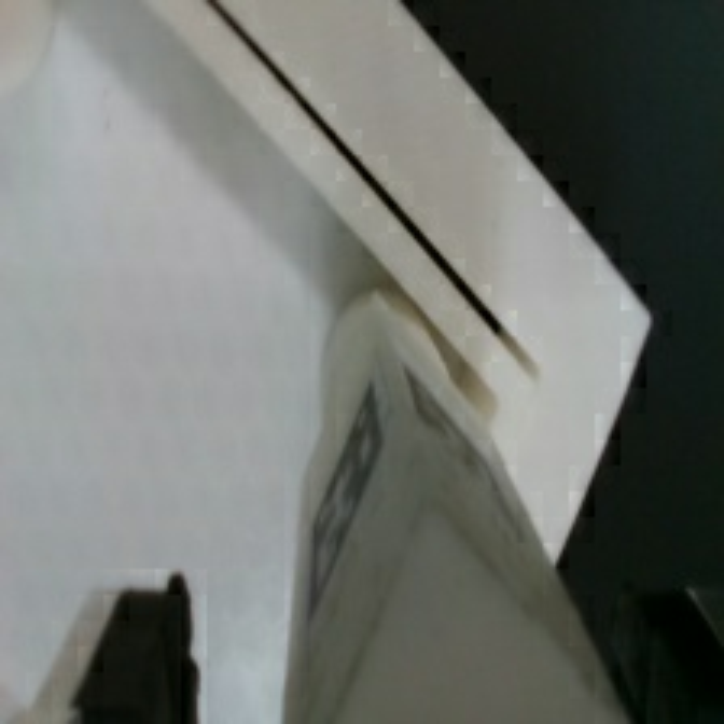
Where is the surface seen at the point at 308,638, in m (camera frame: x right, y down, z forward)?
(-0.008, 0.023, 0.074)

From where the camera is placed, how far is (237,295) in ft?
0.46

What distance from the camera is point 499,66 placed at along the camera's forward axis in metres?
0.14

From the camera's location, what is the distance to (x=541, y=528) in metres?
0.13

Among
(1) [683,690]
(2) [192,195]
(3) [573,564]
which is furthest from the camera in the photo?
(3) [573,564]

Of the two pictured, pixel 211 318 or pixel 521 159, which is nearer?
pixel 521 159

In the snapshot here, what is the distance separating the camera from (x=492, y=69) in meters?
0.14

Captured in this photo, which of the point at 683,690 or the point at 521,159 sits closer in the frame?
the point at 683,690

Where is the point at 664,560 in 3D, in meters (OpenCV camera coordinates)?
(0.094, 0.036, 0.162)

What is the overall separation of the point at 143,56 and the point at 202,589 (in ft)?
0.28

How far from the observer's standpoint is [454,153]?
113 mm

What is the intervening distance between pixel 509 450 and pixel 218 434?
0.262ft

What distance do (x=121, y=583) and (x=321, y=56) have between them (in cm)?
10.5

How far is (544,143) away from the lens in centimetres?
14.2

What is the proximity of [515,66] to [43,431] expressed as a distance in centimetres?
14.2

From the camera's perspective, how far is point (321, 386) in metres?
0.14

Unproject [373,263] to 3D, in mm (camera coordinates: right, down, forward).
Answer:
(2, -15, 142)

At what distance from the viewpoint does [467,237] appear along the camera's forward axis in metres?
0.12

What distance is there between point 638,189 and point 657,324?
24mm

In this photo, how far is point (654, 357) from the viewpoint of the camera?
0.501 feet

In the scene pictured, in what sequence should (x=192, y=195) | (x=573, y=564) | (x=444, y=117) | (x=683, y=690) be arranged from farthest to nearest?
(x=573, y=564) → (x=192, y=195) → (x=444, y=117) → (x=683, y=690)

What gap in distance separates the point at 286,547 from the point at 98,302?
2.53 inches
